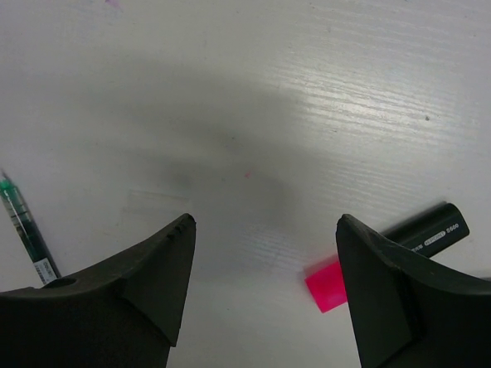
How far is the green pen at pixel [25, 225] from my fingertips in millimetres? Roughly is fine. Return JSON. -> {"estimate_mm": 172}
